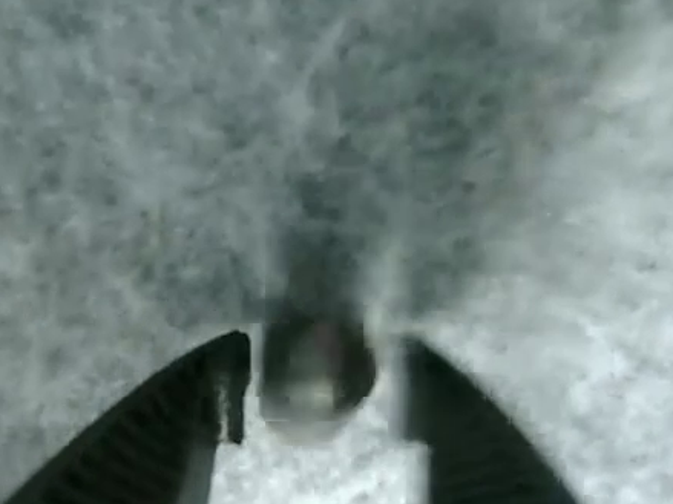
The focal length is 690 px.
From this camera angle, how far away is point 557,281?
0.14m

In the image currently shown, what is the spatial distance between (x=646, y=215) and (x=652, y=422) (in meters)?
0.05

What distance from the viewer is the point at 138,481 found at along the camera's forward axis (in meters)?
0.09

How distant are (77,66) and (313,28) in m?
0.04

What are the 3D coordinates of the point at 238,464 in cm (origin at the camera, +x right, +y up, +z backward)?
(-2.0, -4.2, -13.9)

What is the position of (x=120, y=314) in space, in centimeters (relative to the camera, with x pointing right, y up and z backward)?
(-4.0, -1.2, -12.6)

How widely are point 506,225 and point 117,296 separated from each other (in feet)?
0.24

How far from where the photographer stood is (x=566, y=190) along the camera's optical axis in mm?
129

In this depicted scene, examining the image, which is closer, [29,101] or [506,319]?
[29,101]

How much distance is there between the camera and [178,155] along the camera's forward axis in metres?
0.12

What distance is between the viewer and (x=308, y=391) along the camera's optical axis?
0.12 m

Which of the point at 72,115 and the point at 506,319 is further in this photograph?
the point at 506,319

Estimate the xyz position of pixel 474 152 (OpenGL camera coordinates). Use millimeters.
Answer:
(25, 18, -124)

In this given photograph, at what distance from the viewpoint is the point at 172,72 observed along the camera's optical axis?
11.3cm

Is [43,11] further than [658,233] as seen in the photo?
No

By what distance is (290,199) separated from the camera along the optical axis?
0.402 ft

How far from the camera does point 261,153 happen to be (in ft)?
0.39

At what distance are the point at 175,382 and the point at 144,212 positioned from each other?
31 millimetres

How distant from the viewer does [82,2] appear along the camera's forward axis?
0.353 feet

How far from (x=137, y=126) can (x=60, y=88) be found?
13 mm
